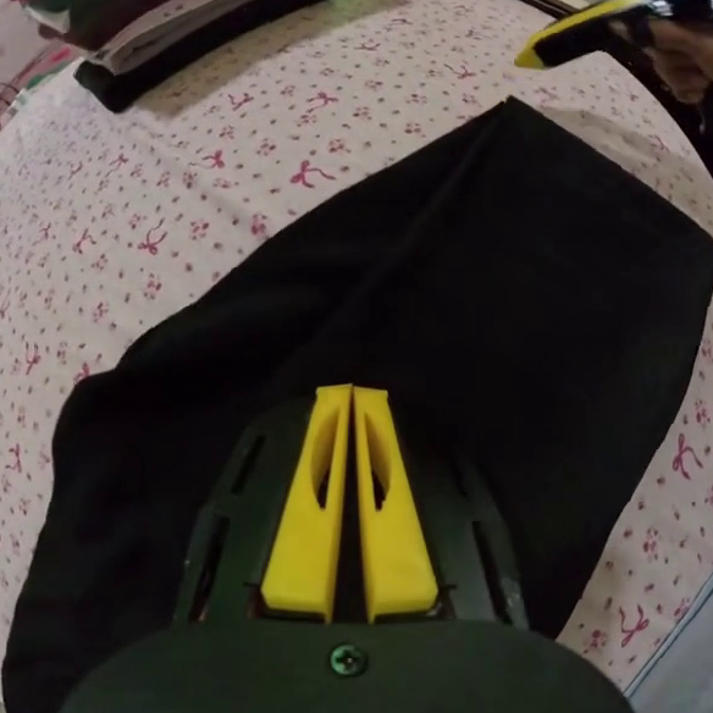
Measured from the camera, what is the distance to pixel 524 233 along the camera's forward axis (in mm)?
221

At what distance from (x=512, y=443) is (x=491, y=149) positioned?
0.754 feet

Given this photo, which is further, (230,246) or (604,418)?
(230,246)

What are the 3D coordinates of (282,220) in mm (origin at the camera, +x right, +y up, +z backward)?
(-57, 107, -258)

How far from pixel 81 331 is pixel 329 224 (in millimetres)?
235

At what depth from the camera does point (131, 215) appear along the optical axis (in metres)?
0.282

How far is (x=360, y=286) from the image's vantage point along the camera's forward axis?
22.3cm

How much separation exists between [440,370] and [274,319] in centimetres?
10.8

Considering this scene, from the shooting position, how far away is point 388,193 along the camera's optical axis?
248 millimetres

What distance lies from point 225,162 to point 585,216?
31.1 cm

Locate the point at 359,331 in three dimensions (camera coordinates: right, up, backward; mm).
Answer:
(2, 16, -216)

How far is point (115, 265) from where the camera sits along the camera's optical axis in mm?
266

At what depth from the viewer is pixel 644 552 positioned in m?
0.164

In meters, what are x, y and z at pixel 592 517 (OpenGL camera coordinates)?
(0.149, -0.096, -0.169)

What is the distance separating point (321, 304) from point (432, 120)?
0.218m

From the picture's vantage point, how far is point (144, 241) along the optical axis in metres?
0.269

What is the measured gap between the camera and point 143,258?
0.264 meters

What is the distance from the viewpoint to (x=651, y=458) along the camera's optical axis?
181 mm

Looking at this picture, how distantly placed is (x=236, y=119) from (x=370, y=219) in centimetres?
21.2

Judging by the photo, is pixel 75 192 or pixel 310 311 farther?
pixel 75 192
